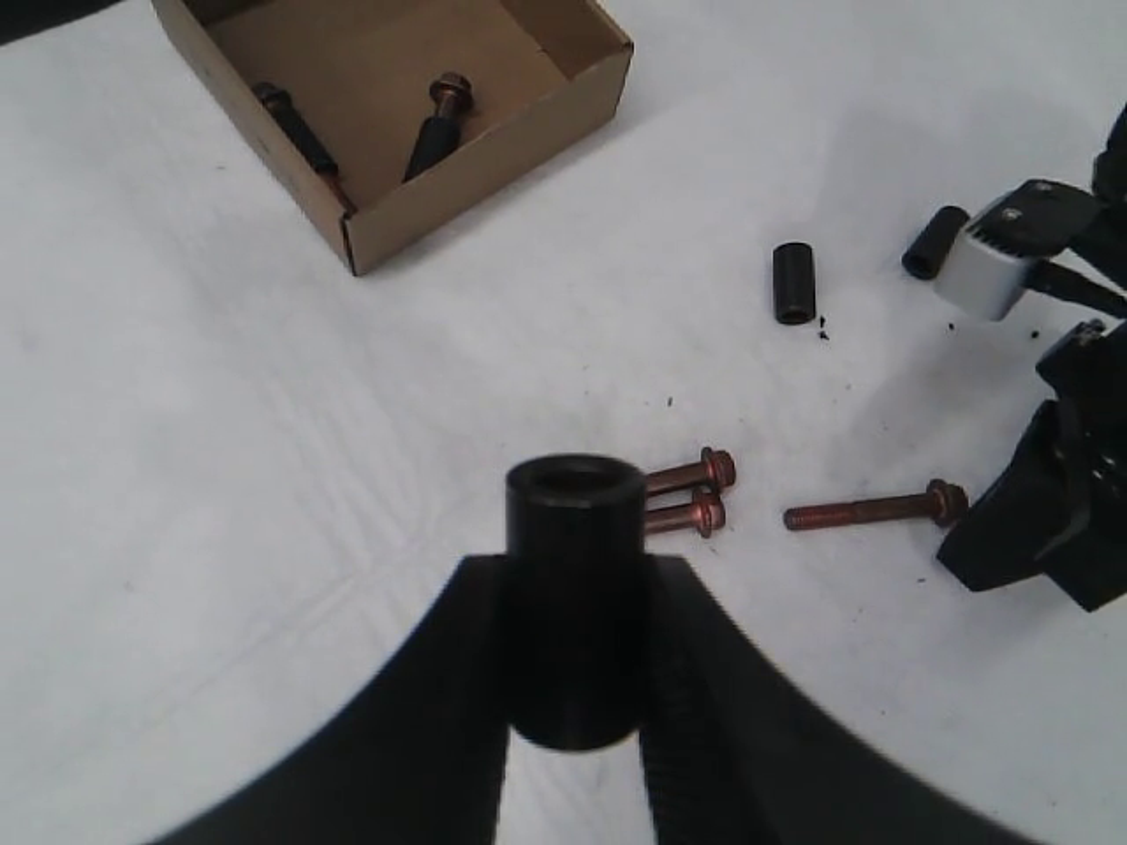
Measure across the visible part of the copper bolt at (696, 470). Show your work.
Physical size ≈ 3.1 cm
Edges: (656, 473), (735, 468)
Size in the image = √((735 - 656)² + (473 - 468)²) = 79 px
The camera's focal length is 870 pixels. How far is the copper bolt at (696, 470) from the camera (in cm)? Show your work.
Depth = focal length · physical size / size in the image = 870 · 3.1 / 79 = 34.1 cm
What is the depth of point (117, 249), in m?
0.355
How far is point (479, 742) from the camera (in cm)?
8.8
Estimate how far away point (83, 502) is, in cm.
32.0
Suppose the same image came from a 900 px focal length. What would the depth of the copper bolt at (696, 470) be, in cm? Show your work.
Depth = focal length · physical size / size in the image = 900 · 3.1 / 79 = 35.3 cm
